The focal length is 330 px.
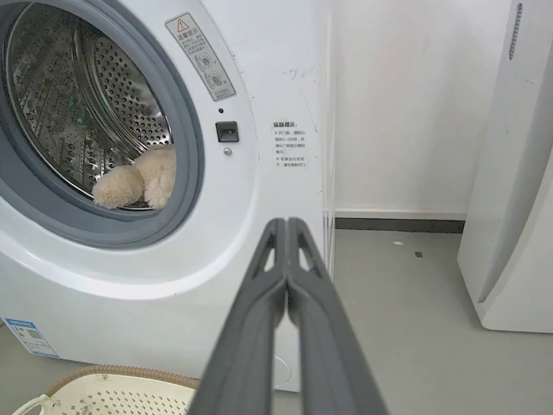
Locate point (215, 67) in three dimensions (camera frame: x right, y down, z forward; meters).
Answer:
(-0.058, -0.133, 0.315)

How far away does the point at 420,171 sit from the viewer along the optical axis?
841mm

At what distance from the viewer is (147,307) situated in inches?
19.63

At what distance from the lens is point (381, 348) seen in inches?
25.22

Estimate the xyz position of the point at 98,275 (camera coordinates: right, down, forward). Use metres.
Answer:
(-0.277, 0.106, 0.513)

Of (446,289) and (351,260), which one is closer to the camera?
(446,289)

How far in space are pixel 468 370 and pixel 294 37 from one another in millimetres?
630

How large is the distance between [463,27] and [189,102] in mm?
626

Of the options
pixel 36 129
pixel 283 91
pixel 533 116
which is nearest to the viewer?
pixel 283 91

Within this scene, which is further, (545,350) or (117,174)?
(545,350)

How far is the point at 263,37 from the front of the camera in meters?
0.276

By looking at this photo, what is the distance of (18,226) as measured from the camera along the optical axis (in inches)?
19.43

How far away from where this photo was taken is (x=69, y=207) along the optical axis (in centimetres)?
51.2

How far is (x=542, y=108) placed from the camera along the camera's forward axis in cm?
43.7

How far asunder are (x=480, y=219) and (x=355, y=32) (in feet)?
1.534

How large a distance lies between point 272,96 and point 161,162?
11.62 inches

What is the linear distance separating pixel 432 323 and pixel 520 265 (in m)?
0.221

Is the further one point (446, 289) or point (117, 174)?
point (446, 289)

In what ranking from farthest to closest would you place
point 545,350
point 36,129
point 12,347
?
point 12,347
point 545,350
point 36,129

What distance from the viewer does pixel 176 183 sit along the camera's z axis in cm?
39.1

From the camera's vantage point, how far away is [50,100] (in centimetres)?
53.6

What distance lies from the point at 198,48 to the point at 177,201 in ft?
0.581

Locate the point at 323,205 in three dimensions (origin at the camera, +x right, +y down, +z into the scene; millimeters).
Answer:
(50, -3, 353)
